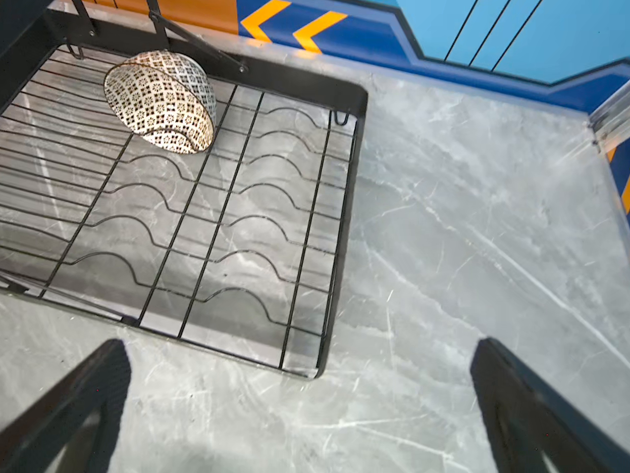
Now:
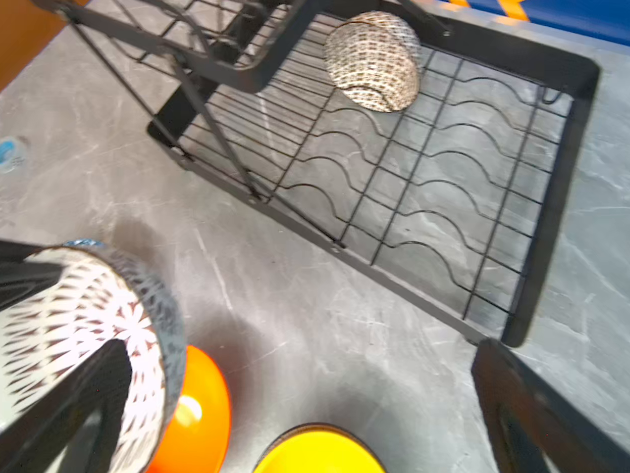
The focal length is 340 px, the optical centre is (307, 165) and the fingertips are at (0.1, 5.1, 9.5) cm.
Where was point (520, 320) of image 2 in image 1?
[327, 340]
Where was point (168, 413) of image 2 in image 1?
out of view
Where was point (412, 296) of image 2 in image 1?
[225, 353]
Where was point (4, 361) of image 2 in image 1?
out of view
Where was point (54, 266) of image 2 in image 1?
out of view
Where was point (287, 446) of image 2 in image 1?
out of view
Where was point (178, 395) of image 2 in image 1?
out of view
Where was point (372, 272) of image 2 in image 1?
[179, 340]
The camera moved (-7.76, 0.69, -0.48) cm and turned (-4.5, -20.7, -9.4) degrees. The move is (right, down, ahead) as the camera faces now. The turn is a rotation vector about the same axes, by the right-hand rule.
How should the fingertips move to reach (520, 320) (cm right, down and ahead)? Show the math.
Match in image 1: (327, 340)
Lens distortion: small
Without the rotation = (327, 340) rotated by (4.5, 20.7, 9.4) degrees = (426, 330)
Shift in x = 426 - 520 = -94 px
Pixels from centre = 426 - 307 = 119 px
Depth = (focal length * move right - pixels from centre * move ahead) / shift = (340 * (-7.76) - 119 * (-0.48)) / (-94) = (-2638.4 - (-57.12)) / (-94) = -2581.28 / (-94) = 27.5 cm
Right of the camera: about 17.3 cm
Down from the camera: about 11.7 cm
From the fingertips = (right, down, depth) - fingertips = (17.3, 11.7, 27.5) - (0.1, 5.1, 9.5) = (17.2, 6.6, 18.0) cm
If I closed now, would that point be between the fingertips? no
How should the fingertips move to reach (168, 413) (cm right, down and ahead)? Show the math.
Match in image 1: out of view, so can't triangulate
Depth: about 15.4 cm
Right of the camera: about -6.3 cm
Down from the camera: about 10.5 cm
From the fingertips = (right, down, depth) - fingertips = (-6.3, 10.5, 15.4) - (0.1, 5.1, 9.5) = (-6.4, 5.4, 5.9) cm
If I closed now, would that point be between the fingertips? no
